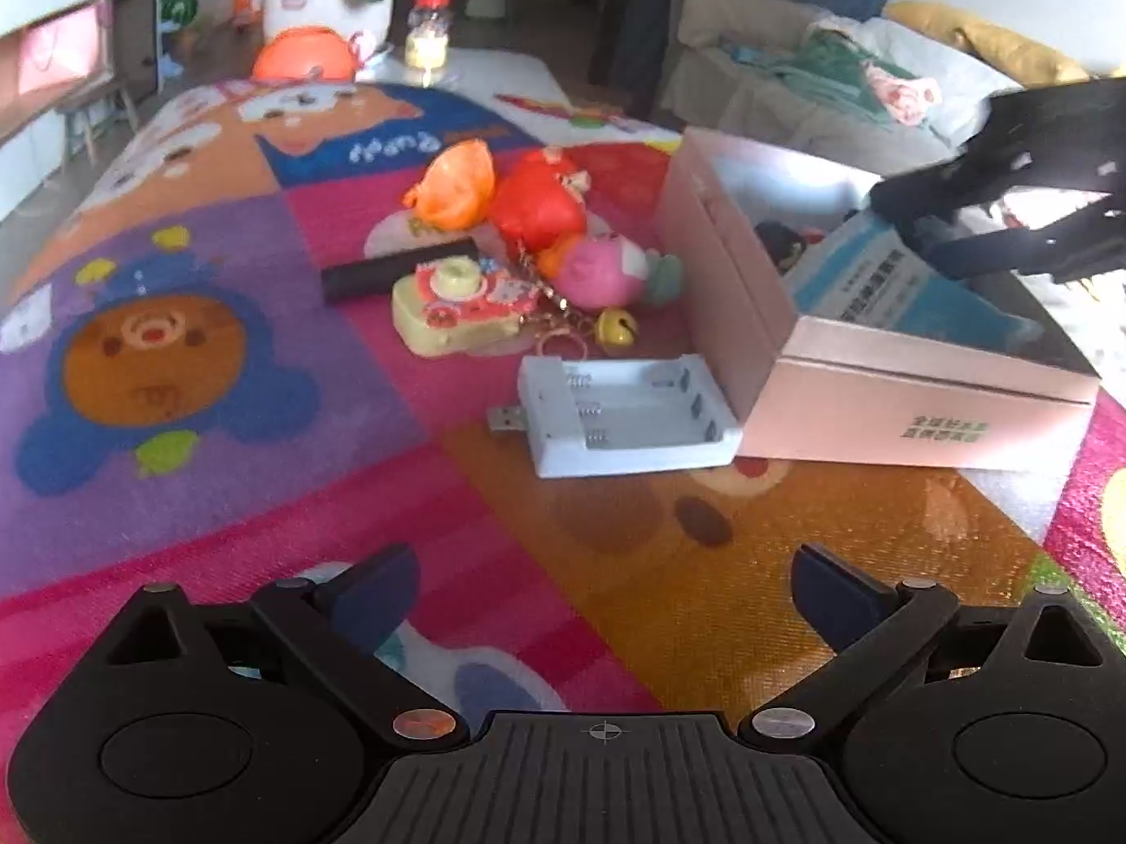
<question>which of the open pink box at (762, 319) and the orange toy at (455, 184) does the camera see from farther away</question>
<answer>the orange toy</answer>
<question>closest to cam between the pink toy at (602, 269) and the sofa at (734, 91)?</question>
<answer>the pink toy</answer>
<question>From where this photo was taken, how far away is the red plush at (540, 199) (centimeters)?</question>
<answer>27.3 cm</answer>
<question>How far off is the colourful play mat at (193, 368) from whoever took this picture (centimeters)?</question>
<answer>20.0 cm</answer>
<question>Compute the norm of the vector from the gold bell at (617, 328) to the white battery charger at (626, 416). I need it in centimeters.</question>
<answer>4.8 cm</answer>
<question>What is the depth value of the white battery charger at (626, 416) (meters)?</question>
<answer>0.222 m</answer>
